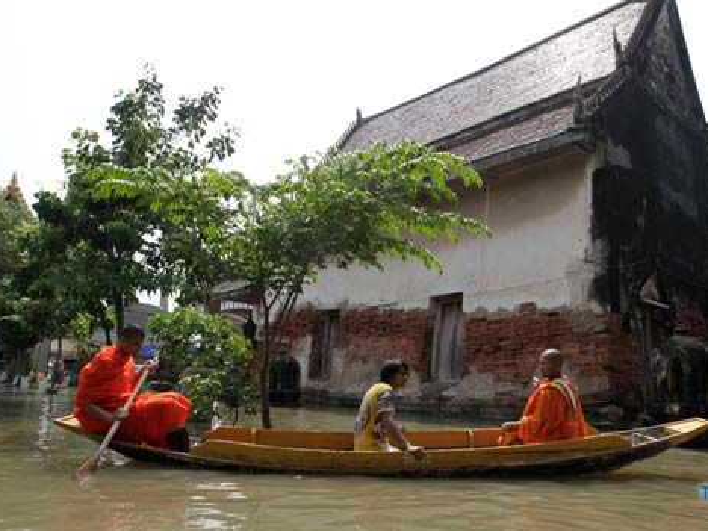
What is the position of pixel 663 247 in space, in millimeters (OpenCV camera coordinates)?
(5995, -352, 12330)

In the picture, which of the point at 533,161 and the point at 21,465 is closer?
the point at 21,465

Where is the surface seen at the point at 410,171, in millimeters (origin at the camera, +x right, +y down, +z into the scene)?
(669, -1100, 7658)

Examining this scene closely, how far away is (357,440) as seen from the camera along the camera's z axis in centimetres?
556

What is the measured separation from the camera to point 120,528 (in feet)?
10.9

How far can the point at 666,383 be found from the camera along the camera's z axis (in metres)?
9.33

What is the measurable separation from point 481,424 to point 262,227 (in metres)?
5.41

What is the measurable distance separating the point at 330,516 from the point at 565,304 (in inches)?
316

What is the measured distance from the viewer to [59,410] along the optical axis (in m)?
12.4

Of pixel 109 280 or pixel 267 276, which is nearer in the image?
pixel 267 276

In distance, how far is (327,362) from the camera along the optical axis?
621 inches

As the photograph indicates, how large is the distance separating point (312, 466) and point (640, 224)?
8.86 m

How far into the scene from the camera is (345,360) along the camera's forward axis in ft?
49.0

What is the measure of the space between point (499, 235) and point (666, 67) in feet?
18.8

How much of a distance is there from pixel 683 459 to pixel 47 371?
29.2 metres

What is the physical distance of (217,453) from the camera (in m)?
5.38

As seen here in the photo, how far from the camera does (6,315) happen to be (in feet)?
64.7

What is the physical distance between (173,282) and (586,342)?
257 inches

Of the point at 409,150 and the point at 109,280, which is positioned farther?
the point at 109,280

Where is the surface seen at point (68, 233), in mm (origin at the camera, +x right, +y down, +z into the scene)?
(-5053, -562, 11972)

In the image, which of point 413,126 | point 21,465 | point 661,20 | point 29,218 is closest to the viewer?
point 21,465

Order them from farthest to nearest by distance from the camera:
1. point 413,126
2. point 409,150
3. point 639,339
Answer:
point 413,126
point 639,339
point 409,150

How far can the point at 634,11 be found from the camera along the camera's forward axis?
46.0 feet
